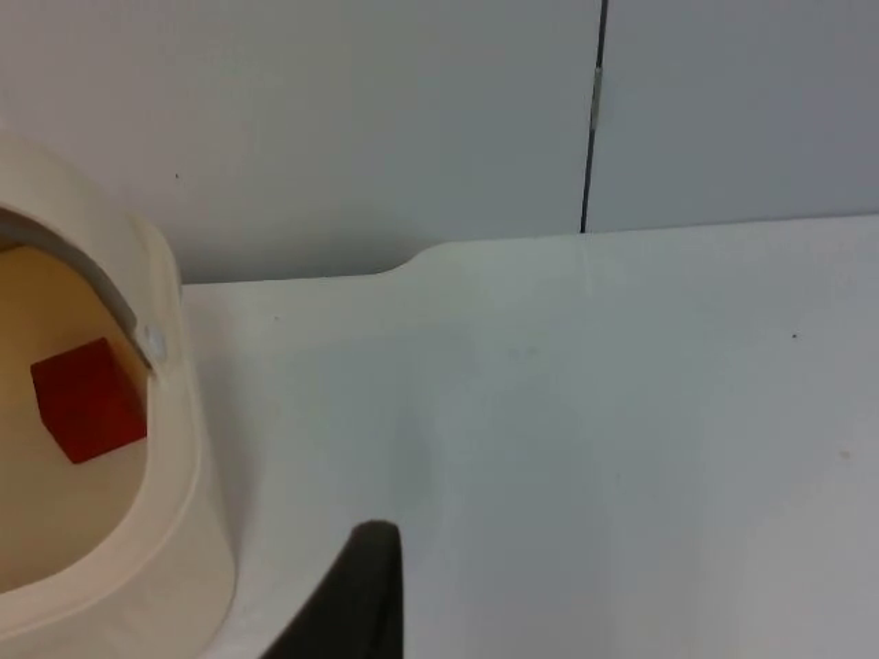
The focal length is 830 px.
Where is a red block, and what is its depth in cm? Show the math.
Position in the image: (87, 397)
Edge pixels: (67, 352), (107, 451)
Span in the image = √((107 - 67)² + (451 - 352)²) = 107 px
Real span ≈ 6.7 cm
Depth = focal length · real span / span in the image = 830 · 6.7 / 107 = 52.0 cm
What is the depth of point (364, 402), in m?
0.554
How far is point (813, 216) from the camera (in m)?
0.635
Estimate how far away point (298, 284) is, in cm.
62.8
